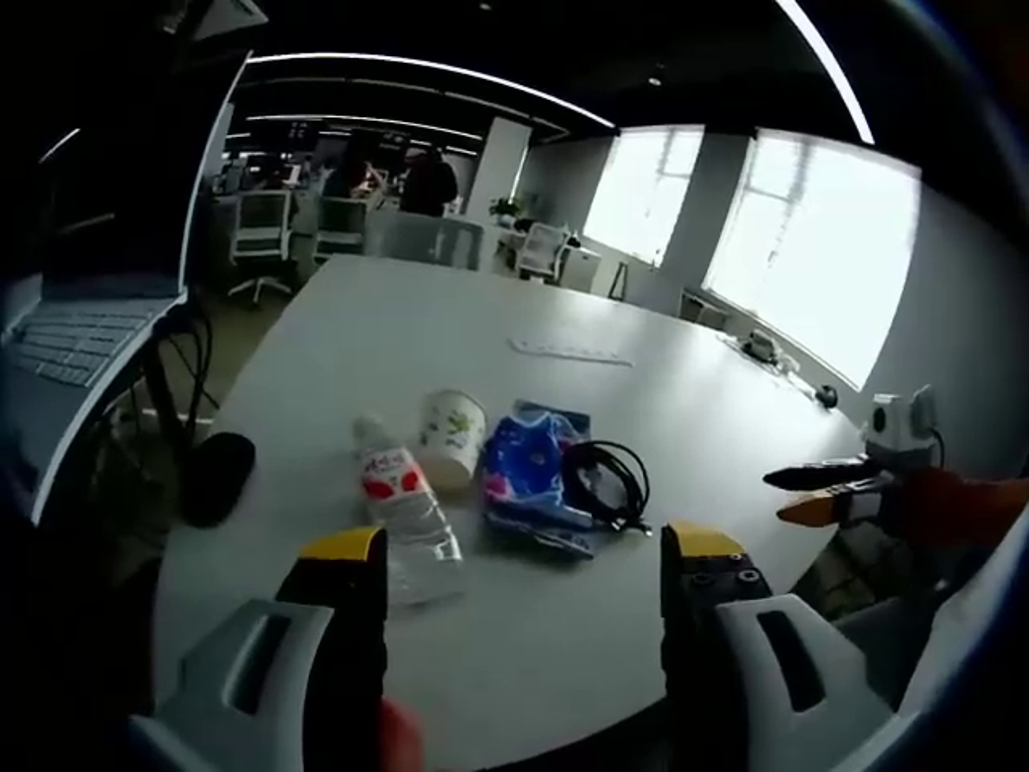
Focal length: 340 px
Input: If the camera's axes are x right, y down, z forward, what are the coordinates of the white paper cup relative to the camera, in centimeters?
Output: -6.2, 4.7, 28.8
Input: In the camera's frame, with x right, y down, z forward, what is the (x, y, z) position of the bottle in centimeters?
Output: -7.7, 13.4, 22.6
